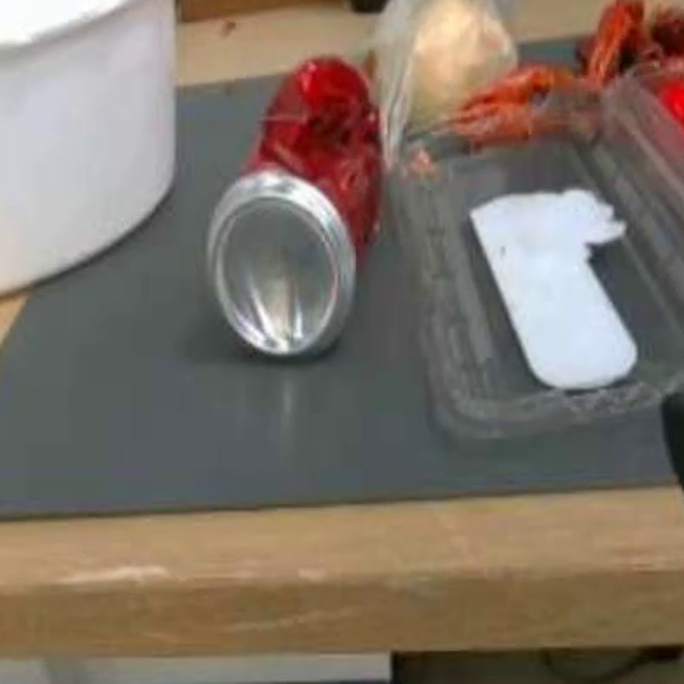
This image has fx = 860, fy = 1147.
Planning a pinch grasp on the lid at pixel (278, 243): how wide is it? 0.054 meters
